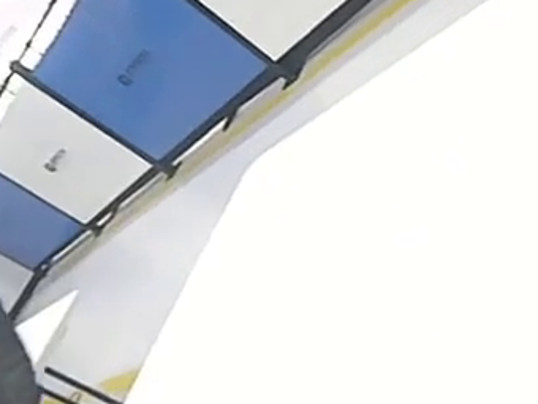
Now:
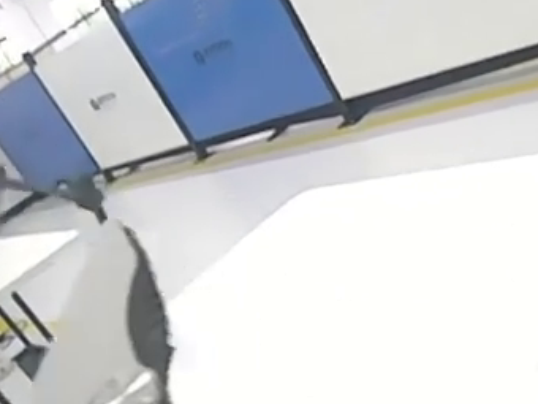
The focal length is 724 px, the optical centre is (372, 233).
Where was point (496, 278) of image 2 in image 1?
[437, 160]
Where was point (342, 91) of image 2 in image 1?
[271, 53]
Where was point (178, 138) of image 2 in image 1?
[140, 165]
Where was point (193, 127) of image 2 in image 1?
[150, 148]
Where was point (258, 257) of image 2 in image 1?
[227, 239]
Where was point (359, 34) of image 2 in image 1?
out of view
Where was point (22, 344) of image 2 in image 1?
out of view
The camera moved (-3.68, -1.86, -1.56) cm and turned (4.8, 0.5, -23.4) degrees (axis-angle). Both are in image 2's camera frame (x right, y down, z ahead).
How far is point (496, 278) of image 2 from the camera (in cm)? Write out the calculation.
In image 1: (437, 160)
Lens distortion: small
With the camera's turn undone = (437, 160) rotated by (-4.8, -0.5, 23.4) degrees = (442, 250)
Shift in x = 442 − 496 = -54 px
Pixels from centre = 442 − 372 = 70 px
Depth = (focal length × move right − pixels from centre × move ahead) / shift = (724 × (-3.68) − 70 × (-1.56)) / (-54) = (-2664.32 − (-109.2)) / (-54) = -2555.12 / (-54) = 47.3 cm
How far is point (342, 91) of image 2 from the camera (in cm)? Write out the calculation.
In image 1: (271, 53)
Lens distortion: small
With the camera's turn undone = (271, 53) rotated by (-4.8, -0.5, 23.4) degrees = (333, 89)
Shift in x = 333 − 342 = -9 px, too small to triangulate
Depth ≈ 330.0 cm
